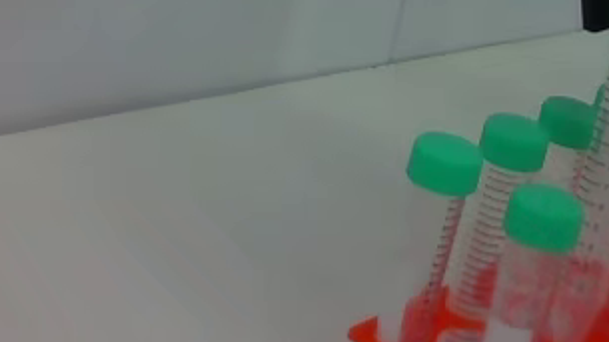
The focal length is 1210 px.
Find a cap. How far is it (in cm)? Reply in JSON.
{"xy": [446, 165], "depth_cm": 34.6}
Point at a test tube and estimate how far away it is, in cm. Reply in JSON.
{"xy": [544, 221], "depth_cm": 32.5}
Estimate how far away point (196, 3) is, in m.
0.63
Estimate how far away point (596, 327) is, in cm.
40.5
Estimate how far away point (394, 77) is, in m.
0.75
